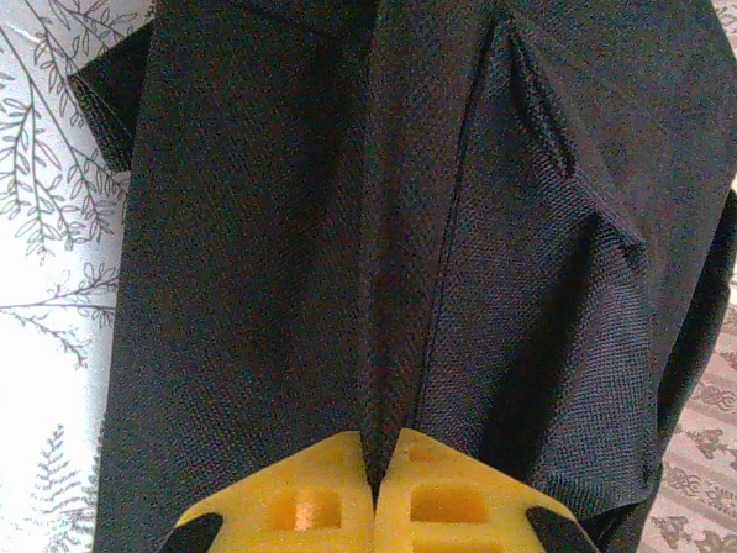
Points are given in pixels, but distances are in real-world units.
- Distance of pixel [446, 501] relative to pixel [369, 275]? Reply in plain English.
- Measured in 3D, the distance from pixel [369, 275] to pixel [446, 501] is 0.038 meters.
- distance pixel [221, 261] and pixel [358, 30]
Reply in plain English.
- Pixel [358, 30] lies at a distance from pixel [221, 261] of about 0.074 meters.
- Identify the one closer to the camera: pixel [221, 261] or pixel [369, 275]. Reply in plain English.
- Weighing pixel [221, 261] against pixel [369, 275] for camera distance, the nearer is pixel [369, 275].
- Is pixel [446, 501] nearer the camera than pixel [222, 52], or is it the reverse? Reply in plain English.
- From the camera's viewpoint, the closer of pixel [446, 501] and pixel [222, 52] is pixel [446, 501].
